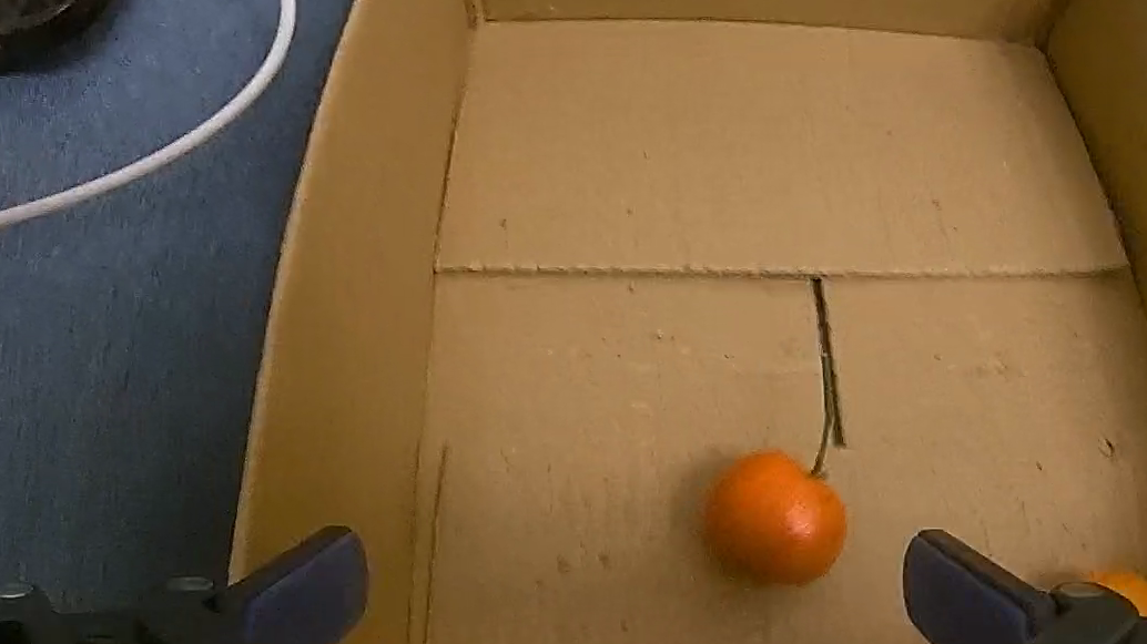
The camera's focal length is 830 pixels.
Suppose the image were accidentally flipped left-to-right. On which side of centre would the small red fruit at [777, 519] then be, left or right?
A: left B: right
A

From which side should air be blown at the small red fruit at [777, 519] to move it toward the photo's middle, right or left?
A: right B: left
A

